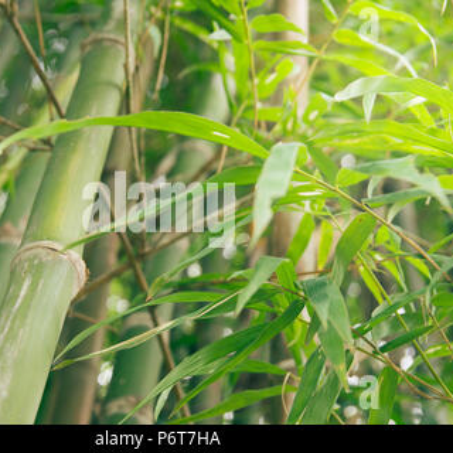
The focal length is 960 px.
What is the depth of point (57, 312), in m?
0.948
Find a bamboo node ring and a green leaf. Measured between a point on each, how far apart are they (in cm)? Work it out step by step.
Bamboo node ring: pixel (57, 252), depth ≈ 96.7 cm
Green leaf: pixel (149, 123), depth ≈ 87.2 cm
Gap in the image plane ≈ 15.2 cm
Depth gap = 96.7 - 87.2 = 9.5 cm
Straight-line distance = √(gap in the image plane² + depth gap²) = √(15.2² + 9.5²) = 17.9 cm
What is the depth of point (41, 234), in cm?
98.1
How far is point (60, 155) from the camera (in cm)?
104.5
